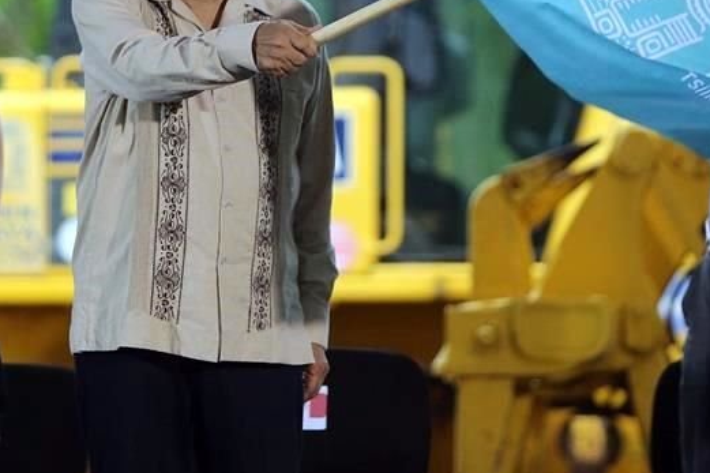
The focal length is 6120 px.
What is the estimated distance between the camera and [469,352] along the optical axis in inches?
739

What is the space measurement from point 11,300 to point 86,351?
419 inches

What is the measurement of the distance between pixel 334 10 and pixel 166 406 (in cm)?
1162

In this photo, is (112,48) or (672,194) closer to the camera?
(112,48)

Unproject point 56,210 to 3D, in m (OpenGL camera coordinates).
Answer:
(-1.03, 0.09, -21.16)

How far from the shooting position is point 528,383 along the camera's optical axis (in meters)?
18.9

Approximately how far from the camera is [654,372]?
1872 cm

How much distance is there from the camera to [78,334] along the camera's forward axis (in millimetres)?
10554

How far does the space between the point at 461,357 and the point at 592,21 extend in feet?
25.0

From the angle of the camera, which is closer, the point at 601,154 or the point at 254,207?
the point at 254,207

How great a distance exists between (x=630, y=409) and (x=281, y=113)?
836 cm

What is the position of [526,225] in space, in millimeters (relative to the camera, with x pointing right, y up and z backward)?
(559, 36, -19944)

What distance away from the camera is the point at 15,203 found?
69.3ft

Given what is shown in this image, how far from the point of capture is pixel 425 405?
14.1 metres

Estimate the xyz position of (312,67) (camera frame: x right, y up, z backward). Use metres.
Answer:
(-0.08, 0.30, -10.90)

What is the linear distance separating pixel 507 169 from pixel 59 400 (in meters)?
6.18

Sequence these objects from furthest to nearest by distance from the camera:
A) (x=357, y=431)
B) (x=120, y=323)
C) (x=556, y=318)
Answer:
(x=556, y=318), (x=357, y=431), (x=120, y=323)

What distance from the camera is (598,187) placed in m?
19.4

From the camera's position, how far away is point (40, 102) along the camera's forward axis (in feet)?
69.4

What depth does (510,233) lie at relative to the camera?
1982 centimetres

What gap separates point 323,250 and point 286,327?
42cm

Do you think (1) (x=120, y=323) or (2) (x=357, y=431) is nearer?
(1) (x=120, y=323)

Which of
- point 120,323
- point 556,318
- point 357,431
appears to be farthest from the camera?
point 556,318
